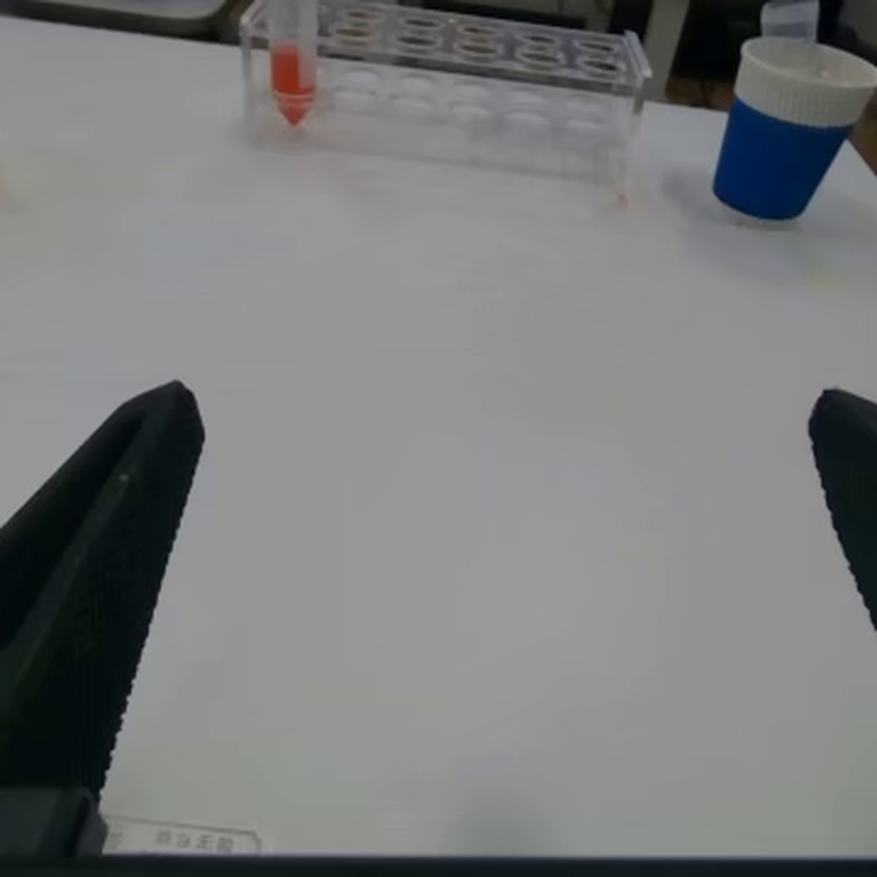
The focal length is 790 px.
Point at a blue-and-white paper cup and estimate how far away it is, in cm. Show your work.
Position in the image: (807, 86)
Edges: (778, 219), (815, 45)
Span in pixels = sqrt((815 - 778)**2 + (219 - 45)**2) = 178 px
True span ~ 9.9 cm
Distance = focal length * true span / span in pixels = 790 * 9.9 / 178 = 43.9 cm
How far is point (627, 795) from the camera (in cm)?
22.7
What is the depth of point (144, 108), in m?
0.524
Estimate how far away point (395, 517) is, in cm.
29.2
